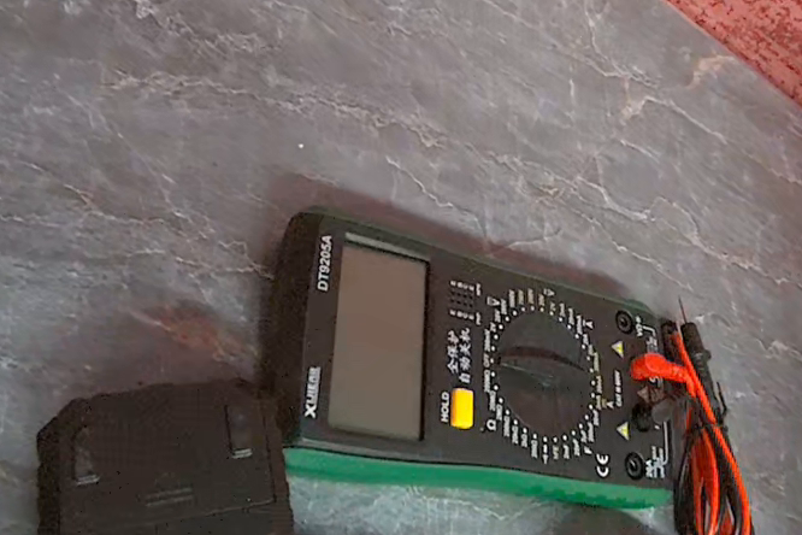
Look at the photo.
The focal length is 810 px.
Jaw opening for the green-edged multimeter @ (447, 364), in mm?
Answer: 79 millimetres
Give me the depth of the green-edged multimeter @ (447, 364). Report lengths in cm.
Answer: 29 centimetres.
